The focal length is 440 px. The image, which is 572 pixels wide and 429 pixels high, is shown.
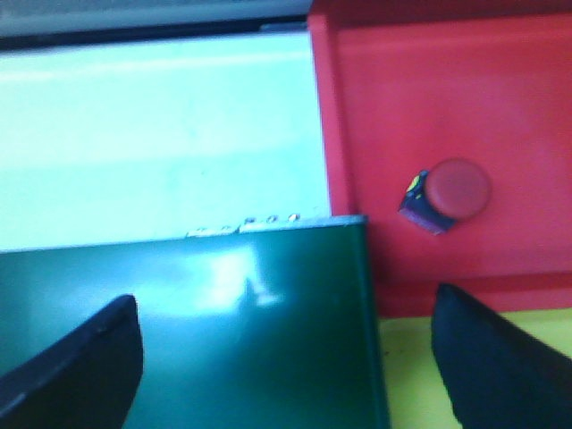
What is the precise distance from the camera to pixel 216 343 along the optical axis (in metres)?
0.25

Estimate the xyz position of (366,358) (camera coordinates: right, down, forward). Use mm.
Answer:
(48, 89, 255)

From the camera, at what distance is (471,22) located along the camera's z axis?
0.36 m

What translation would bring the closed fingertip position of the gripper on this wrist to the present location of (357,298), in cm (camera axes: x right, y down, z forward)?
(4.1, 2.3, 14.4)

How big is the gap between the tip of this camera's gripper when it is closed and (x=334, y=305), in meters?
0.15

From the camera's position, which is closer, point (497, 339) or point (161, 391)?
point (497, 339)

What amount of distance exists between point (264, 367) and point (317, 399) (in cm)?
3.4

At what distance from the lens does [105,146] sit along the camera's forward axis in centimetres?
35.1

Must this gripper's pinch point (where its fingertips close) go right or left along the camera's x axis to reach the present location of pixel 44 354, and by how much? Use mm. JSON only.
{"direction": "left", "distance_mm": 48}

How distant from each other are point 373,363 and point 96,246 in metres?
0.18

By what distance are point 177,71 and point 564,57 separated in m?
0.32

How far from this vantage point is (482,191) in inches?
10.22

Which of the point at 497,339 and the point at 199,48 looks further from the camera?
the point at 199,48

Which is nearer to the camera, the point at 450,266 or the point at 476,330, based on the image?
the point at 476,330

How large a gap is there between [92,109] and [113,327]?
0.30 metres

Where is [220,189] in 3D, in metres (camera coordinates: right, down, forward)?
(-0.049, -0.012, 0.344)

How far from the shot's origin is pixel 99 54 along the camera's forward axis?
36.5 cm

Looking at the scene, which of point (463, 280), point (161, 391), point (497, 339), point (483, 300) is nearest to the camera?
point (497, 339)

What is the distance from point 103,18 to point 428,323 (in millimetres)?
335

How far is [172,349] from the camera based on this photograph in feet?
0.83

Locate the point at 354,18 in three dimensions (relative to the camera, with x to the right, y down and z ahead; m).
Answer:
(0.057, -0.149, 0.356)

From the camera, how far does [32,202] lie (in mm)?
343

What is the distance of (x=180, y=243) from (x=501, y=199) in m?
0.24

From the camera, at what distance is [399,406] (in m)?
0.32

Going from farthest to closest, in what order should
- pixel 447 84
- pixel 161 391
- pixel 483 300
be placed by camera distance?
pixel 447 84
pixel 483 300
pixel 161 391

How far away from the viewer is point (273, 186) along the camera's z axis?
34.4 centimetres

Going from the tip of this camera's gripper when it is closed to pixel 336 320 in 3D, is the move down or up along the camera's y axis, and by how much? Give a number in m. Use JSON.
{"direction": "down", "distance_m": 0.036}
